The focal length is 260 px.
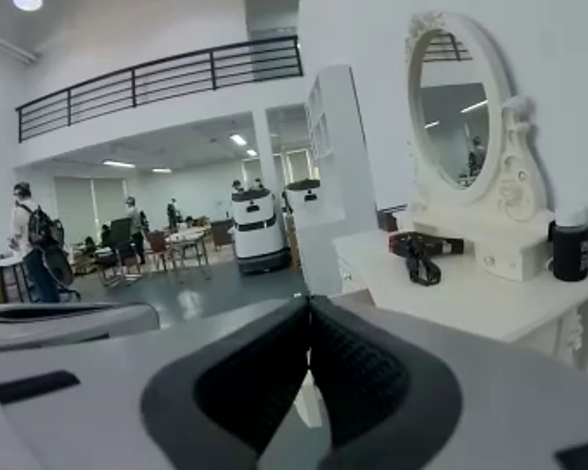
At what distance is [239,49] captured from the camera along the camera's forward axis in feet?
12.048

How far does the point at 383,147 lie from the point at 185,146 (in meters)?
4.447

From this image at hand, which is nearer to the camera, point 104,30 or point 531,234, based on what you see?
point 531,234

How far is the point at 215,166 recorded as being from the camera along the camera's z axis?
5.075m

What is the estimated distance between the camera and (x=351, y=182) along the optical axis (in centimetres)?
179.6

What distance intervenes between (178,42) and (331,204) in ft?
13.012

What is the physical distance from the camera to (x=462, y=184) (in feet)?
2.684

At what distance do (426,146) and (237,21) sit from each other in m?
4.544

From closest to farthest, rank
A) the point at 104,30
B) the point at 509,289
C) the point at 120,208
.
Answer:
the point at 509,289 < the point at 104,30 < the point at 120,208

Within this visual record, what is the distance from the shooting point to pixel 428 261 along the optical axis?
681 mm

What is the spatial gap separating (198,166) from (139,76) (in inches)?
81.02

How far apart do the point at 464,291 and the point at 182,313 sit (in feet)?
8.474

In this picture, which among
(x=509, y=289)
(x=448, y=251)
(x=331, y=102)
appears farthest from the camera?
(x=331, y=102)

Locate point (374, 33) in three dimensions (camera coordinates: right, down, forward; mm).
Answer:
(442, -1091, 1116)

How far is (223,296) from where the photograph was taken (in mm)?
2880

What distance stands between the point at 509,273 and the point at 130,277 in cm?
467.7

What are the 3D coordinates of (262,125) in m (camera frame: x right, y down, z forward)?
(-0.525, -1.697, 3.833)

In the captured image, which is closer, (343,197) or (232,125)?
(343,197)

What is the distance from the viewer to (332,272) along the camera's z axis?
1916mm

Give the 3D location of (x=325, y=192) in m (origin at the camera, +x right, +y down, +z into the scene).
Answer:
(0.316, -0.413, 2.557)

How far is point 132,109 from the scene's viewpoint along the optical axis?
12.214 ft

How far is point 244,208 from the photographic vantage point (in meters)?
3.238

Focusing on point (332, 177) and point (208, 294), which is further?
point (208, 294)
